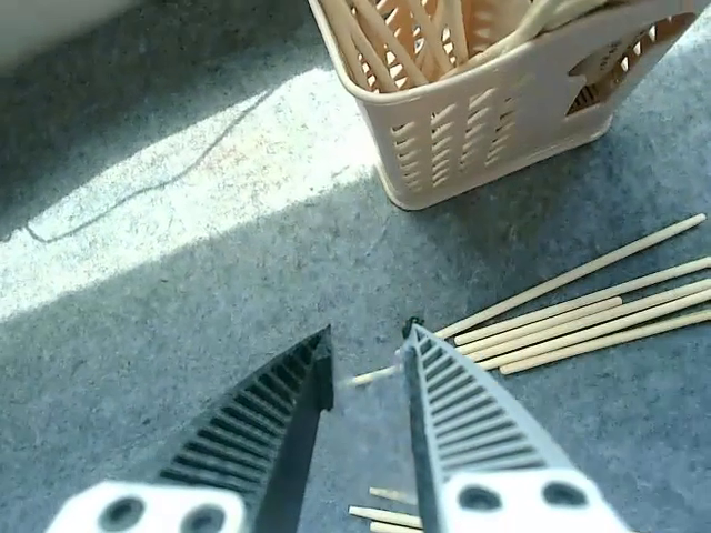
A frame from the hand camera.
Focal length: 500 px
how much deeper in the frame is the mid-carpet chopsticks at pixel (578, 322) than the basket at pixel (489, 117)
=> 0.077 metres.
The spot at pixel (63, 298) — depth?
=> 0.350 metres.
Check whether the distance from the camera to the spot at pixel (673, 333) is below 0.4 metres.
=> Yes.
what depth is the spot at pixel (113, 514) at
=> 0.073 metres.
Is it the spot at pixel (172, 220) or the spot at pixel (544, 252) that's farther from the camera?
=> The spot at pixel (172, 220).
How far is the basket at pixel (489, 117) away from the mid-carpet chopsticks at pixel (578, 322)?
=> 0.141 metres.
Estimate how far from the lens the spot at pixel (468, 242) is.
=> 0.308 metres.
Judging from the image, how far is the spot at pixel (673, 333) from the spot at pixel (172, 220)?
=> 0.317 metres.
